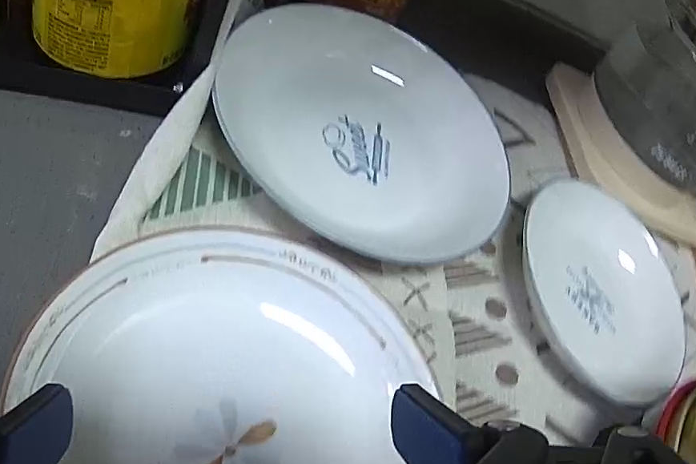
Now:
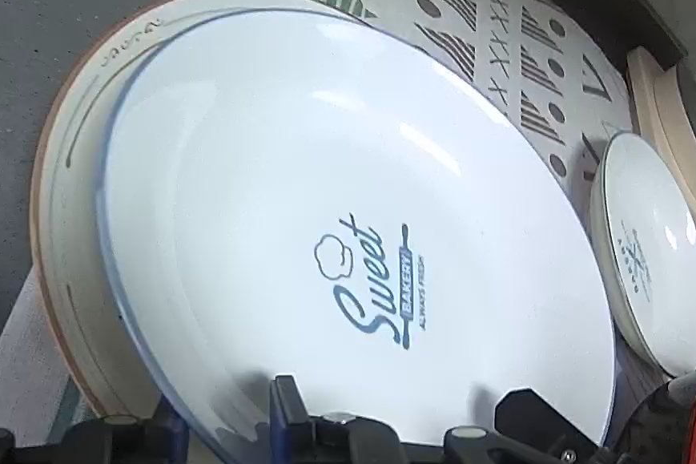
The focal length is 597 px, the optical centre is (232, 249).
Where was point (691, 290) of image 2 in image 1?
[659, 300]
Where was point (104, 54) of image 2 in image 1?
[21, 364]
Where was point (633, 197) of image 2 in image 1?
[575, 237]
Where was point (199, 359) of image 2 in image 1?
out of view
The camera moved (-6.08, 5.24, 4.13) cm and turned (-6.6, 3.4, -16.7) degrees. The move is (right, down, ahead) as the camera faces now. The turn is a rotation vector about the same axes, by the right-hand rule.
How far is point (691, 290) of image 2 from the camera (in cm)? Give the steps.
In image 1: (659, 300)
Lens distortion: too large to triangulate
Depth by eye ≈ 34.4 cm
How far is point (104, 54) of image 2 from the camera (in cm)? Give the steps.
In image 1: (21, 364)
Lens distortion: too large to triangulate
Depth by eye ≈ 17.3 cm
